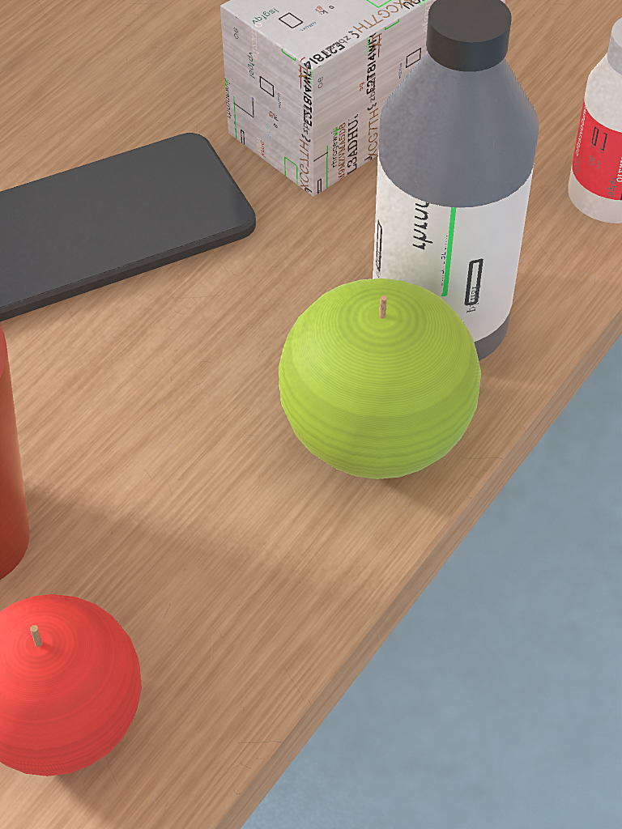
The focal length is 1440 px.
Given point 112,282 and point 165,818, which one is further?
point 112,282

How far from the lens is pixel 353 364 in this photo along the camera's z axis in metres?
0.539

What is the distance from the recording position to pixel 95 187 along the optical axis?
2.253 feet

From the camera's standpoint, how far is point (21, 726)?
1.555 ft

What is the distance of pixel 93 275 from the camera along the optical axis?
651mm

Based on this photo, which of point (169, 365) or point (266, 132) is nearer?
point (169, 365)

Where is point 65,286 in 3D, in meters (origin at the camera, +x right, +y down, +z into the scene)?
(-0.110, -0.057, 0.648)

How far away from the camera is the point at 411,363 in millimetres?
539

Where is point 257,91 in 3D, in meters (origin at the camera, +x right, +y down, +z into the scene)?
(-0.025, -0.152, 0.678)

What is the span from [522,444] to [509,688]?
2.501ft

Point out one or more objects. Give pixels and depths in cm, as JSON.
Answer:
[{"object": "bottle", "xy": [457, 169], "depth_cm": 53.8}]

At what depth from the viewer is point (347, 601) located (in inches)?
21.90

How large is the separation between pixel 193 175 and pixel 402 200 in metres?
0.163

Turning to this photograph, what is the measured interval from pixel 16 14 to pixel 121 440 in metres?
0.300

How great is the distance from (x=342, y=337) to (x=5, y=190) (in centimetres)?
22.6

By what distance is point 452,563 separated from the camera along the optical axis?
4.648 feet

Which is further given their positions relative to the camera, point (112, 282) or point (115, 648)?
point (112, 282)

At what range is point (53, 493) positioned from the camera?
58.8 cm
